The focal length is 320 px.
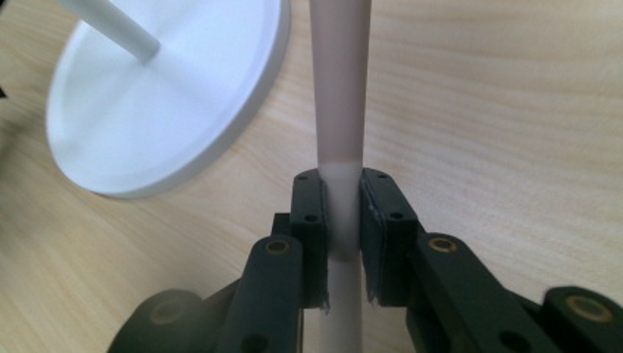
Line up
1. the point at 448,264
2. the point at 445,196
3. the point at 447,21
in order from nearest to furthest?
1. the point at 448,264
2. the point at 445,196
3. the point at 447,21

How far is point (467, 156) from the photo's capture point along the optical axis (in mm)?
136

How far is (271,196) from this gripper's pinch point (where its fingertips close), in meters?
0.06

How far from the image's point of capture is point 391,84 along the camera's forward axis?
0.519ft

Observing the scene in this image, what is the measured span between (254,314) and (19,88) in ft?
1.24

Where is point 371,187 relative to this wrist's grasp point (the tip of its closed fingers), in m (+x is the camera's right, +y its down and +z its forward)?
(0.008, -0.003, -0.023)

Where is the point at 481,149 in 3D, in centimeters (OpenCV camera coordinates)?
(7.2, -1.1, 13.5)

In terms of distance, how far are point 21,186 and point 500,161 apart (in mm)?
334

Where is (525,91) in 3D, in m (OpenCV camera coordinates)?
(0.091, -0.036, 0.134)

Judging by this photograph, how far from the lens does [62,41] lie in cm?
29.4

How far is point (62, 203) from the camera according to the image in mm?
228

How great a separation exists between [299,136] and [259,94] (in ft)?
0.12

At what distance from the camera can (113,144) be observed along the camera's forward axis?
209 mm

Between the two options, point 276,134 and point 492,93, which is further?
point 276,134

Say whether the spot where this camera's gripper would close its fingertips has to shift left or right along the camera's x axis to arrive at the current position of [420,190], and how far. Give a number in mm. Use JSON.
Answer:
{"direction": "right", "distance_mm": 39}

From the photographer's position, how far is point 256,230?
16.3 centimetres

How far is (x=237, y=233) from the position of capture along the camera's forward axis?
16.7cm

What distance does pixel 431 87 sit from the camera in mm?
151

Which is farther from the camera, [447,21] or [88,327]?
[88,327]

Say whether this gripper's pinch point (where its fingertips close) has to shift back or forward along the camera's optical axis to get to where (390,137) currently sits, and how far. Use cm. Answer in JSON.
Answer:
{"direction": "forward", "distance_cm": 3.9}

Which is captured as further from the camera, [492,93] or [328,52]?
[492,93]

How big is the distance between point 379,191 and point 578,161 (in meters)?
0.09

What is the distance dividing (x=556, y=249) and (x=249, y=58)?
0.17 meters

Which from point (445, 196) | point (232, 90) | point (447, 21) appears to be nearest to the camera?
point (445, 196)

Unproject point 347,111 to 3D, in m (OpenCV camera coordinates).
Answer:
(0.009, -0.017, 0.083)

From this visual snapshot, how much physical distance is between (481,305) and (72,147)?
264mm

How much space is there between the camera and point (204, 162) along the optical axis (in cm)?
18.4
